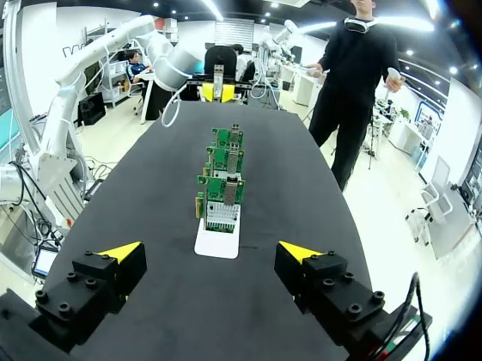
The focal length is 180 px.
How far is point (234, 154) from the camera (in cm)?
29.1
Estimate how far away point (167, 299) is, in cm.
24.3
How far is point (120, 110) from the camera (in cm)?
304.3
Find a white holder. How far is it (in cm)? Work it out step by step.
Location: (212, 243)
Opposite edges: (196, 234), (238, 236)
Size in the image = √((238 − 196)² + (236 − 234)²) = 42 px
Physical size ≈ 8.0 cm
Distance = focal length × physical size / size in the image = 180 × 8.0 / 42 = 34.3 cm
